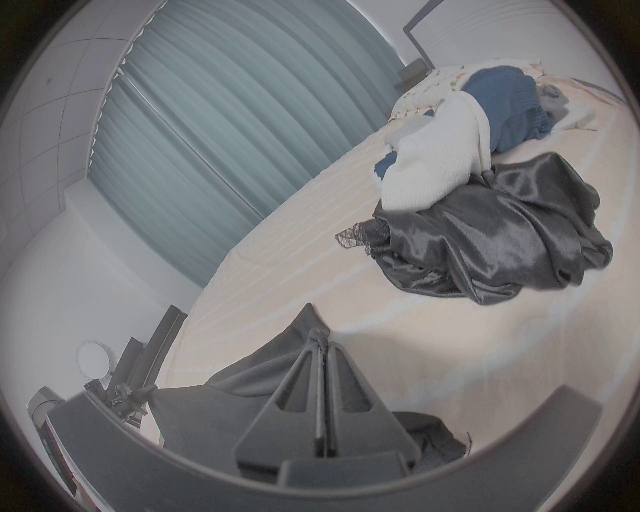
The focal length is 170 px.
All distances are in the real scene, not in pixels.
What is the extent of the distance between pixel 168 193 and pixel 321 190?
1800mm

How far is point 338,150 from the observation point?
122.9 centimetres

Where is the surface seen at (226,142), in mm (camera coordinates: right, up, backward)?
(-774, 939, -1172)

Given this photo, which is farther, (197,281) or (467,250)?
(197,281)

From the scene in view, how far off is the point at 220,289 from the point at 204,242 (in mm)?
1394

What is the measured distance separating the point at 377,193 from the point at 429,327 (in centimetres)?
28.7

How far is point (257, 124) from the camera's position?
1.102 meters

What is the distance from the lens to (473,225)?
106 millimetres

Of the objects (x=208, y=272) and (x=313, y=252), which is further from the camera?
(x=208, y=272)

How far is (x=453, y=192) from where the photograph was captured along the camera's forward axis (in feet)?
0.440

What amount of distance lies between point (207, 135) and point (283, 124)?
67.3cm

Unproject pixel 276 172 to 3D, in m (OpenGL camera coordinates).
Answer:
(-0.363, 0.694, -1.339)

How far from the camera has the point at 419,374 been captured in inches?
4.01

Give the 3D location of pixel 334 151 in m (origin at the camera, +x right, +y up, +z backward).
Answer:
(0.114, 0.824, -1.234)

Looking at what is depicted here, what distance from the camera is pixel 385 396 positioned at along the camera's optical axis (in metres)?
0.106

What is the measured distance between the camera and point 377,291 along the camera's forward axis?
7.16 inches

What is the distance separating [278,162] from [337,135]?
0.510m

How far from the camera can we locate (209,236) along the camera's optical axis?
1723mm

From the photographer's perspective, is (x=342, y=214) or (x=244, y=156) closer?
(x=342, y=214)

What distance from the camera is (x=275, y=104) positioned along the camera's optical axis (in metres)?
1.013

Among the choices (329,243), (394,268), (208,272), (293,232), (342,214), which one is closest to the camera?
(394,268)

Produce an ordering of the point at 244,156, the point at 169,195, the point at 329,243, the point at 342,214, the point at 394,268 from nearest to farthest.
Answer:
1. the point at 394,268
2. the point at 329,243
3. the point at 342,214
4. the point at 244,156
5. the point at 169,195

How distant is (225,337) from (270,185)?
133.3cm
